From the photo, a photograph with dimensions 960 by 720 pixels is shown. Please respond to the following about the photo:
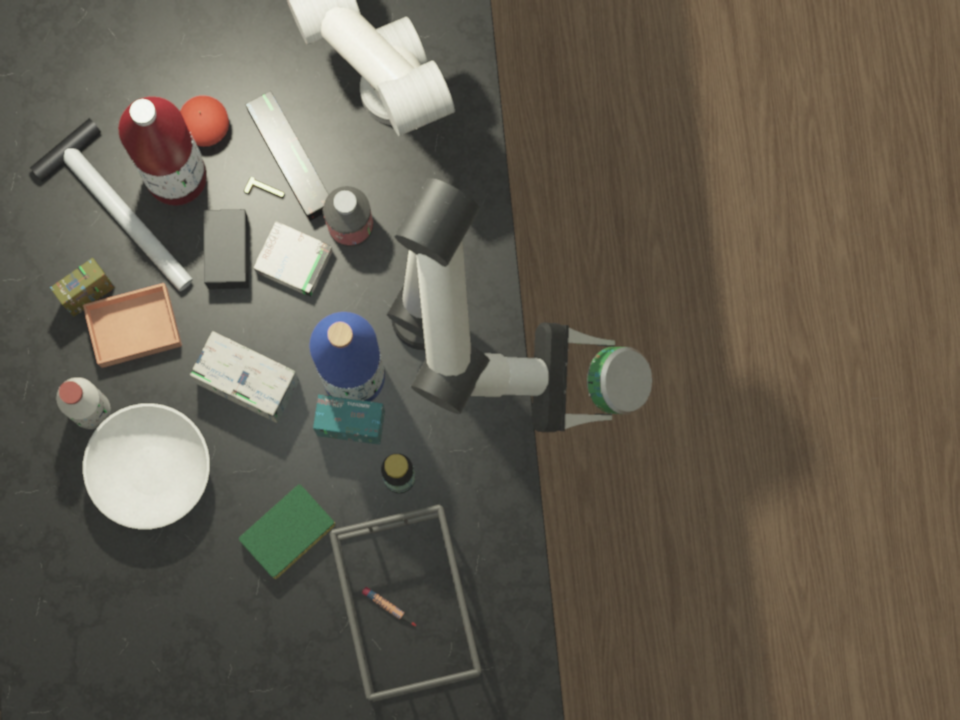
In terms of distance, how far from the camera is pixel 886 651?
12.034 ft

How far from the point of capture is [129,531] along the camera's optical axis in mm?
2877

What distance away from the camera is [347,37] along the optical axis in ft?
9.04

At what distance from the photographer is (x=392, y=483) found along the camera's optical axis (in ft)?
9.16

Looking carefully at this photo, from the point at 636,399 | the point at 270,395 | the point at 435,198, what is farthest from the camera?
the point at 270,395

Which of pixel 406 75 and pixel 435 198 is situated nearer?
pixel 435 198

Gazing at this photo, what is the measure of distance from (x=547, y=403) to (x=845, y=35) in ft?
5.22

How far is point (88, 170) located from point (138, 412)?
1.175 ft

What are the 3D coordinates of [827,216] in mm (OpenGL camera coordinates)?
(635, 262, -3808)

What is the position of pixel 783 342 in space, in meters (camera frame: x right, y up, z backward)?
(0.549, 0.032, -3.766)

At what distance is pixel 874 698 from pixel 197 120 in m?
1.61

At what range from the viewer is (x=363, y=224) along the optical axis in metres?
2.86

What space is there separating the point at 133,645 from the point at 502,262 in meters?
0.74

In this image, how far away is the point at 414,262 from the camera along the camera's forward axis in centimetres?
245.8

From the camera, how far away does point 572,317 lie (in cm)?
377.3

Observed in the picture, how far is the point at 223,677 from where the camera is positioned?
2842 mm

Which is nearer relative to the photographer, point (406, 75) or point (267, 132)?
point (406, 75)

